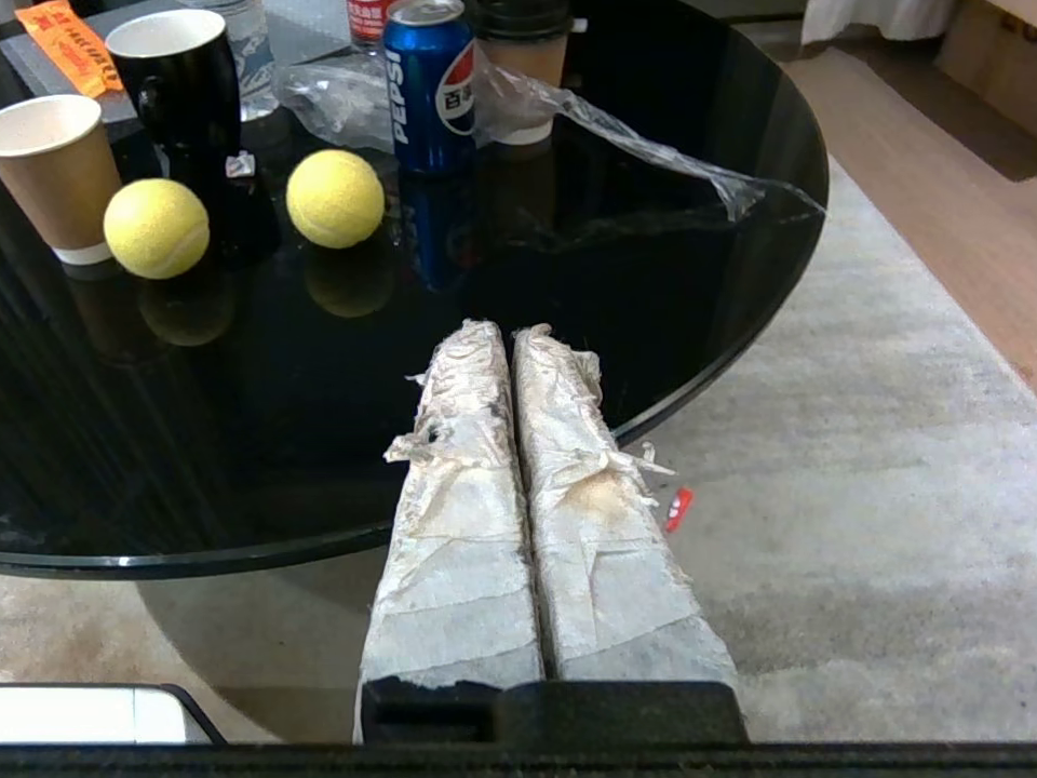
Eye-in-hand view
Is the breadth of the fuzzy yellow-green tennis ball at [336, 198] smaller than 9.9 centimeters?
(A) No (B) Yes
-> (B) Yes
